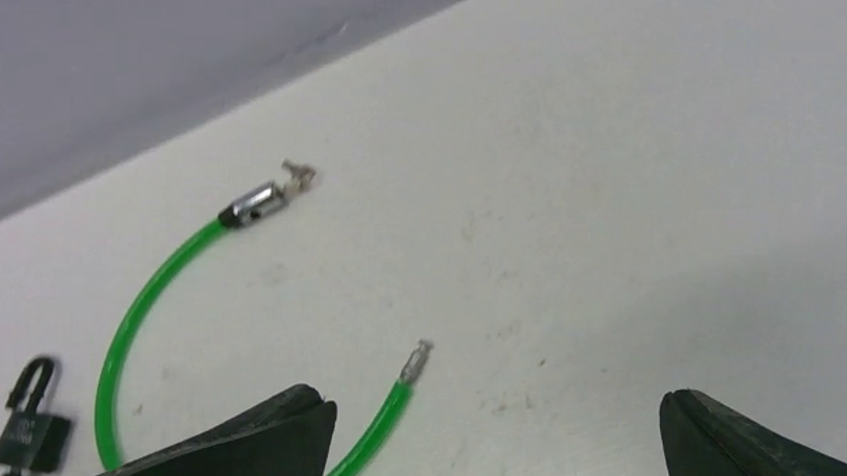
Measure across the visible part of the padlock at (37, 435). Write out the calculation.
Physical size: about 5.2 cm
Edge pixels: (6, 425), (63, 444)
Size in the image = sqrt((63 - 6)^2 + (444 - 425)^2) = 60 px
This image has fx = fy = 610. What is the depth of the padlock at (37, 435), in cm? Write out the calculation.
Distance from the camera = focal length * physical size / size in the image = 610 * 5.2 / 60 = 52.9 cm
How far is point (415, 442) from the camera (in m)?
0.426
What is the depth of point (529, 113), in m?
0.497
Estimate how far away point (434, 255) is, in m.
0.476
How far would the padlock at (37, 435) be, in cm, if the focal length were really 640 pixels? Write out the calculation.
Distance from the camera = focal length * physical size / size in the image = 640 * 5.2 / 60 = 55.5 cm
